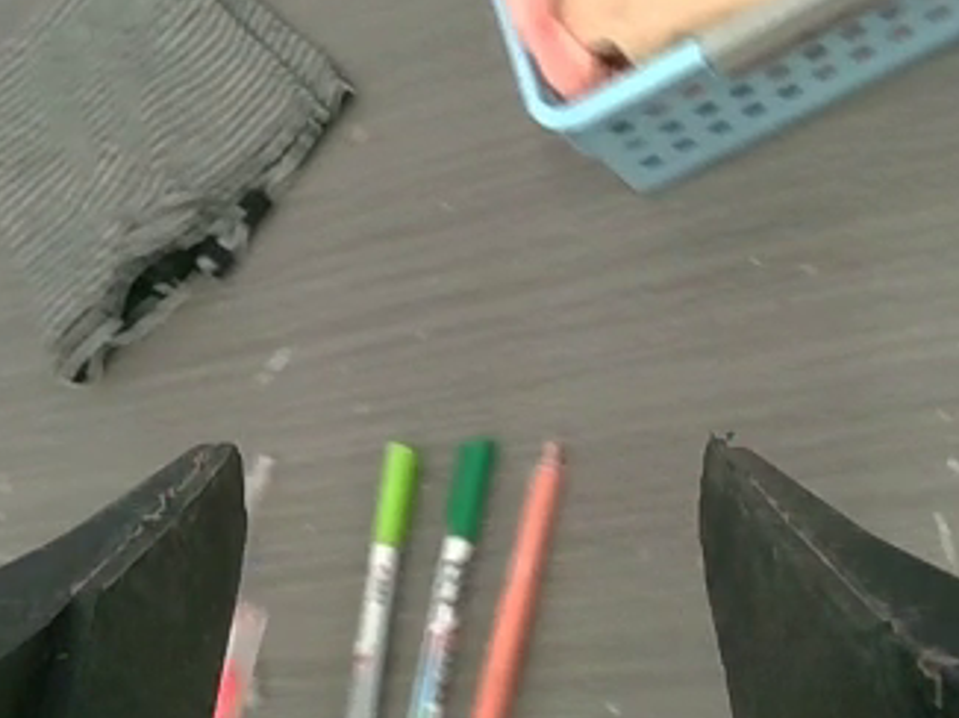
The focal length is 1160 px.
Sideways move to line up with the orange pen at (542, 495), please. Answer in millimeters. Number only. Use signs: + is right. 27
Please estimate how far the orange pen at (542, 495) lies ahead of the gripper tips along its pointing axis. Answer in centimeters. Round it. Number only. 15
